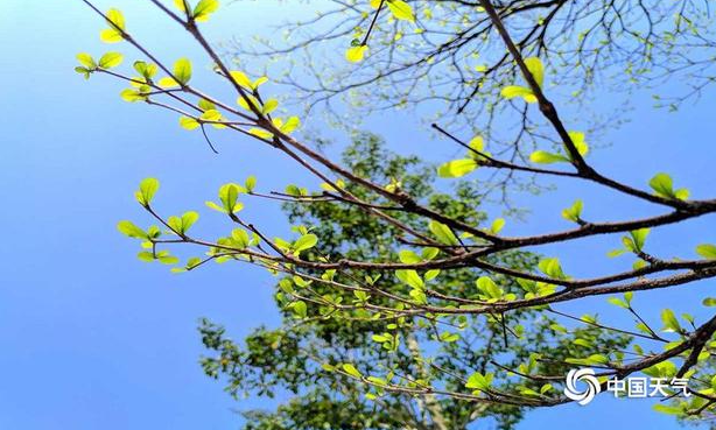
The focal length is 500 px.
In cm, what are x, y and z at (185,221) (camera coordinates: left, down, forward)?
(39, 2, 111)

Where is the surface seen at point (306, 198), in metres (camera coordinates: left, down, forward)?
(0.10, -0.03, 0.98)

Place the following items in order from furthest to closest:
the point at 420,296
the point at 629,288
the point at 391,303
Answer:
the point at 391,303 → the point at 420,296 → the point at 629,288

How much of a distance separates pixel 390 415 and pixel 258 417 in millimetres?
1990

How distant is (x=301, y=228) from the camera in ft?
5.16

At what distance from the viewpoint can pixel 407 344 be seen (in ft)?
22.6

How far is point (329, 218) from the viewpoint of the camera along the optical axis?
724cm

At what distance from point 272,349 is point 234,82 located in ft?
21.2

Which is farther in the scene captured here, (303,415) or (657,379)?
(303,415)

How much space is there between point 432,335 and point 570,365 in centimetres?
51

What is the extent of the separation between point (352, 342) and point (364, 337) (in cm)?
18

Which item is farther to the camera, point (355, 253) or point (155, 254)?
point (355, 253)

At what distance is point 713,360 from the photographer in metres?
4.61

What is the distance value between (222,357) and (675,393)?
6342 millimetres

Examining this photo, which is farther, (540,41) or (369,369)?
(369,369)

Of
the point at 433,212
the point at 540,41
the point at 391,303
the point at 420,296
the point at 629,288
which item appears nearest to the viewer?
the point at 433,212

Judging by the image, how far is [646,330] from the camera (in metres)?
1.55

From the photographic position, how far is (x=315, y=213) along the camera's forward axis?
7395mm

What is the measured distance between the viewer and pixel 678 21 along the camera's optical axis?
418cm

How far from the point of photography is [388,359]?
21.7ft

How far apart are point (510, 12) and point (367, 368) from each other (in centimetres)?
480

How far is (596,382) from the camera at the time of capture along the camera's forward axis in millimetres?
1523

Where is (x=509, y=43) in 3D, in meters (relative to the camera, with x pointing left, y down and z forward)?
(-0.18, -0.20, 0.58)
